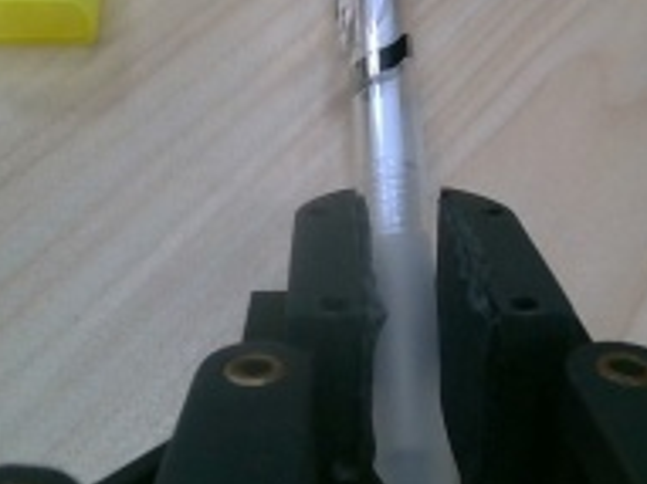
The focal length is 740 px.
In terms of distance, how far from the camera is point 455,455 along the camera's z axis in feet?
0.285

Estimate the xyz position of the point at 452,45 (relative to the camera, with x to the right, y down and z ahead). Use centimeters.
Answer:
(2.6, -3.9, 14.4)

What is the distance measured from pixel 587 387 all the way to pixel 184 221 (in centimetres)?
7.2

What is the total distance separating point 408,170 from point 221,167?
0.036m

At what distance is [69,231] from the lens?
0.118m

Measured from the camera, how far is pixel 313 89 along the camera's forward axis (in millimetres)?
135

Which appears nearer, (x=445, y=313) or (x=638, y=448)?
(x=638, y=448)

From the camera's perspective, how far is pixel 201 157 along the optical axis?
0.416ft

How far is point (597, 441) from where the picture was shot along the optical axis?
65 mm

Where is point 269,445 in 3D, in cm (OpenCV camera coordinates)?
(-0.5, 1.7, 6.3)

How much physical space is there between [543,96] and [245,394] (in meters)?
0.097

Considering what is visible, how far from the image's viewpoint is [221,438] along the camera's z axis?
63mm

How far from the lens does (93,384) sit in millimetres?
108

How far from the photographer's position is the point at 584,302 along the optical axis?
0.400 ft

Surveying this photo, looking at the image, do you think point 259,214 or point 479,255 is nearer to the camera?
point 479,255

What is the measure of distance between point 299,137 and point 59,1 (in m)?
0.048

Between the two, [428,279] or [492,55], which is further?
[492,55]

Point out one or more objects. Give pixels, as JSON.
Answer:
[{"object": "clear pen", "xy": [384, 120]}]
